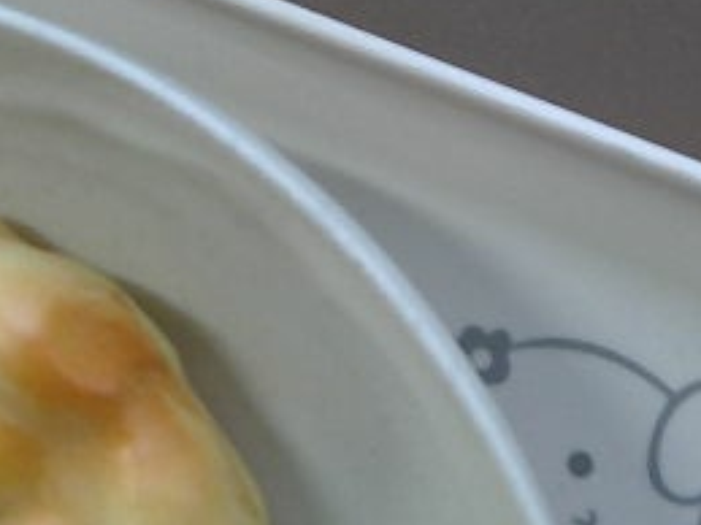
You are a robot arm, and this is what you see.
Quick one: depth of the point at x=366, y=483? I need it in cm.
about 17.8 cm
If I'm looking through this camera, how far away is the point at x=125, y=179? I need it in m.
about 0.177 m
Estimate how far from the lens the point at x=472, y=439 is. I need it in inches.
about 6.4 in
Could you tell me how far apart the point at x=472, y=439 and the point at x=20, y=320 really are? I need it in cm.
about 5.9 cm
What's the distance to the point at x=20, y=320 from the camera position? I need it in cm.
about 16.5 cm
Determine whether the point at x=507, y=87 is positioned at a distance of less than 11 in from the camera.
yes
